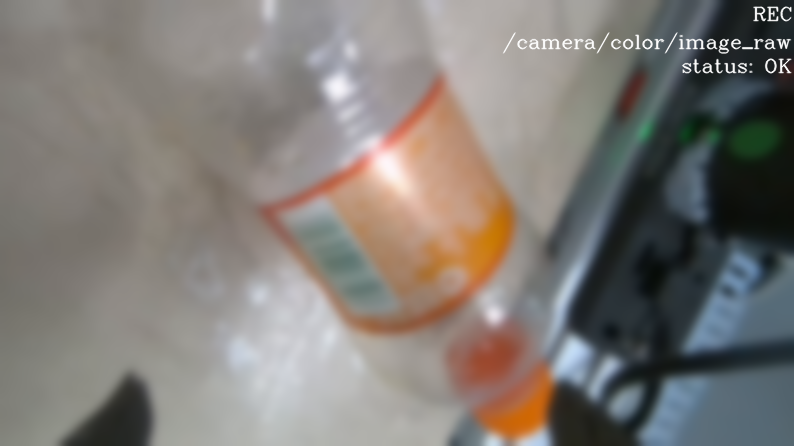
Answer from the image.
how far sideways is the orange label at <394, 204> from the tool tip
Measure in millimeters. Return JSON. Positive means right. {"right_mm": 12}
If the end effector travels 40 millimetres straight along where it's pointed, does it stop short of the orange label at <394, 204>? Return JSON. {"result": false}
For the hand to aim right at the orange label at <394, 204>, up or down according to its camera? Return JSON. {"result": "up"}
